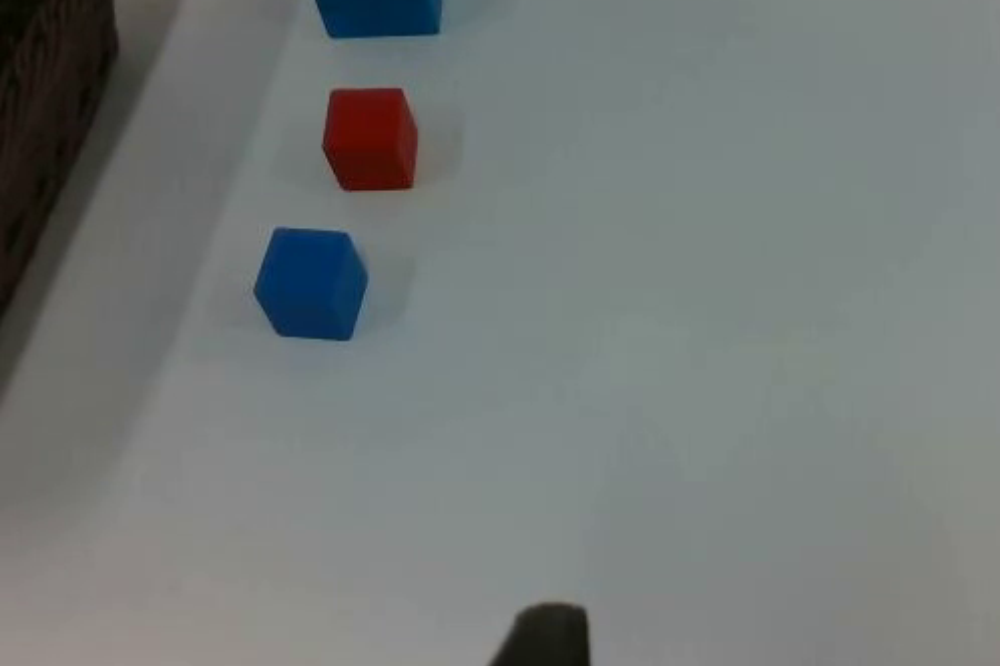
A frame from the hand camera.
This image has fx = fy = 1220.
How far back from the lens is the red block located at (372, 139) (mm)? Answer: about 478 mm
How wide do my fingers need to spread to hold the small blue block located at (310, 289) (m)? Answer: about 0.040 m
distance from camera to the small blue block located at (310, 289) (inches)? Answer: about 17.4 in
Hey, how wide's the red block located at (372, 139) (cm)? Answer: about 3.7 cm
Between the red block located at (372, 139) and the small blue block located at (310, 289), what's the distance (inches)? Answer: about 2.8 in
